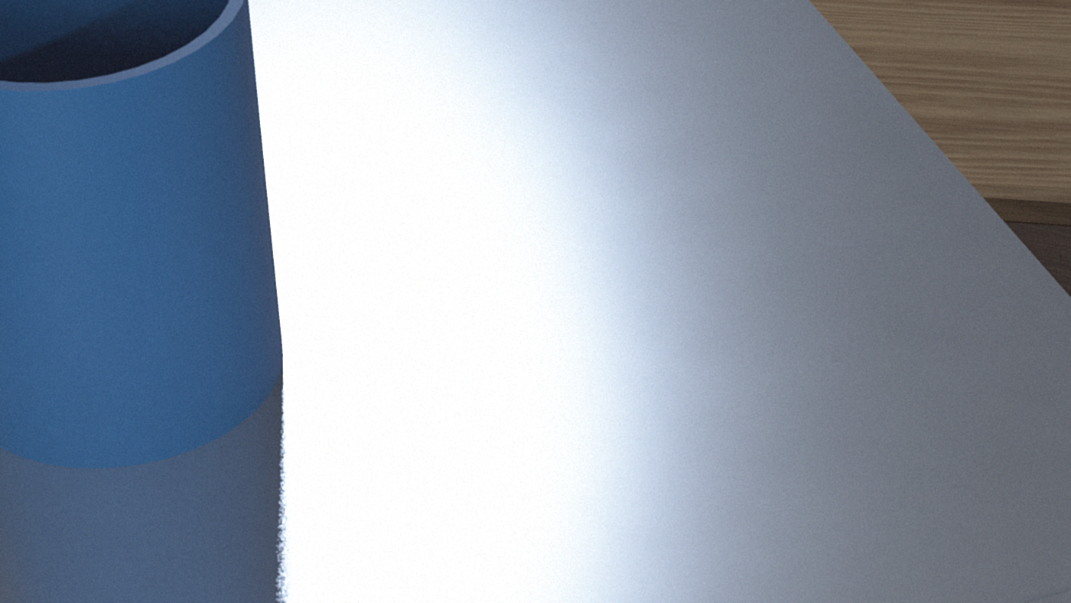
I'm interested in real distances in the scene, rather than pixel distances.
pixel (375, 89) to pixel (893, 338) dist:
17 cm
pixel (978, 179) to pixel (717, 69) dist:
119 cm
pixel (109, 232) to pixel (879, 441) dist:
17 cm
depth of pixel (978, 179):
186 cm
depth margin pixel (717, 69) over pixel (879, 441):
12 cm
